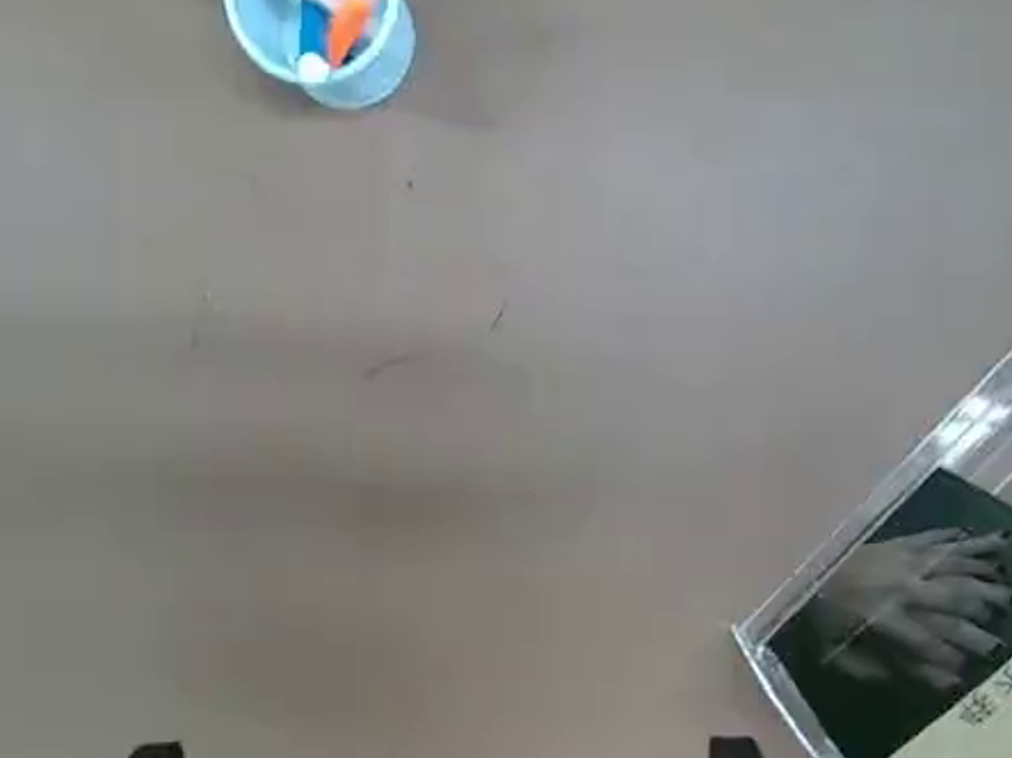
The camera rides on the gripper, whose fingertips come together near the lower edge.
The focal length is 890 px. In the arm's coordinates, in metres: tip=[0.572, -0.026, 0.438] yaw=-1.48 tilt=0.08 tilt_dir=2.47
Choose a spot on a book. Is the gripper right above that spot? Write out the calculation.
Book: pixel (942, 613)
Spot straight below the gripper: (531, 405)
Offset right in the image ≈ 0.230 m
Offset up in the image ≈ -0.101 m
Image right, in the arm's axes = (cos(yaw), sin(yaw)) = (cos(-1.48), sin(-1.48)) = (0.091, -0.996)
Image up, in the arm's axes = (-sin(yaw), cos(yaw)) = (0.996, 0.091)
Move = offset right × image right + offset up × image up = 0.230 × (0.091, -0.996) + (-0.101) × (0.996, 0.091) = (-0.080, -0.238) m
New position = tip + move = (0.572, -0.026) + (-0.080, -0.238) = (0.492, -0.264) m
Length of the move = √((-0.080)² + (-0.238)²) = 0.251 m
Lined up (within 0.02 m)? 0.251 ≥ 0.02, so no
